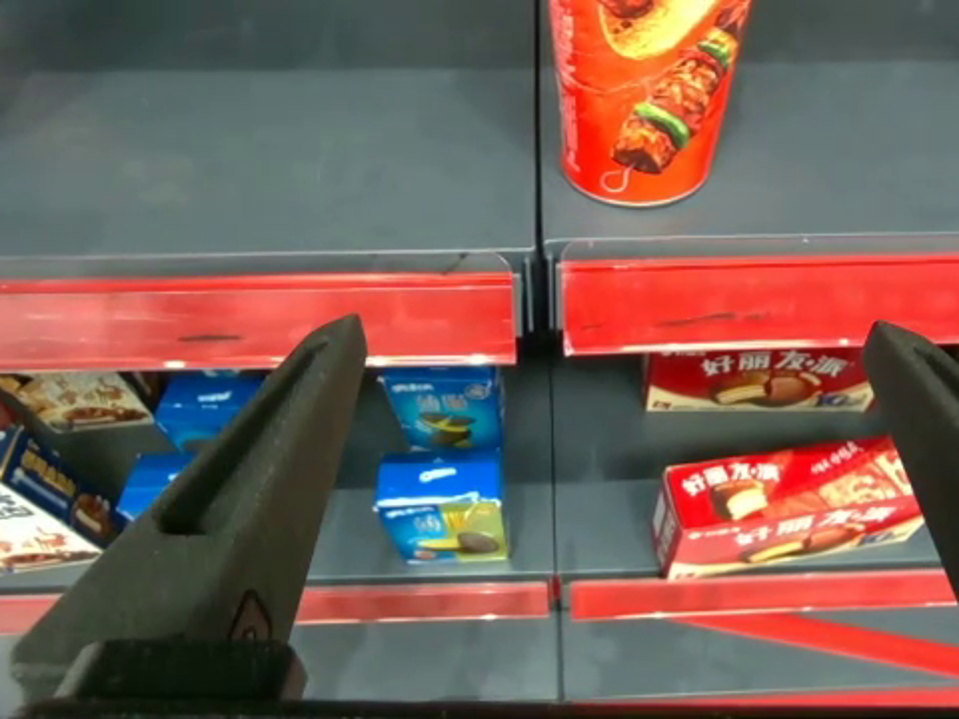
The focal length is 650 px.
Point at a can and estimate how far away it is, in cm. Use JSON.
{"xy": [648, 50], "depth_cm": 23.4}
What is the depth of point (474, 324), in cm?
27.7
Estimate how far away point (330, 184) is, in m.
0.290
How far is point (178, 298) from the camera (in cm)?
25.8
